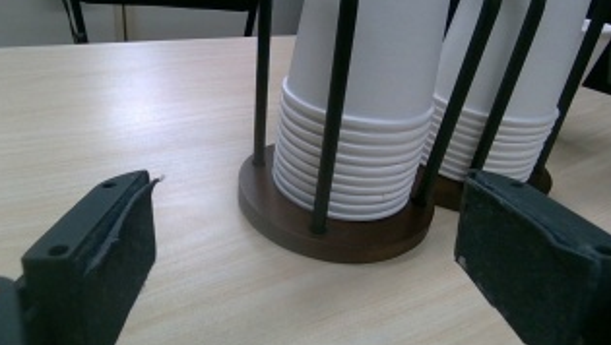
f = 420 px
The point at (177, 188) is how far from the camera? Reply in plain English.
The point at (177, 188) sits about 0.234 metres away.

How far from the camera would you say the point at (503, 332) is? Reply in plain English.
0.179 metres or so.

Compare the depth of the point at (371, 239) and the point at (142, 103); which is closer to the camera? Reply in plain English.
That's the point at (371, 239).

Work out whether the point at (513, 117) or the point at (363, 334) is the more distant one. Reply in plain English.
I'd go with the point at (513, 117).

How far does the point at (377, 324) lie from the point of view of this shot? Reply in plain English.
Roughly 0.173 metres.

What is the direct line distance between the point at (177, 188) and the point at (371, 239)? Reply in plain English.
~0.110 metres

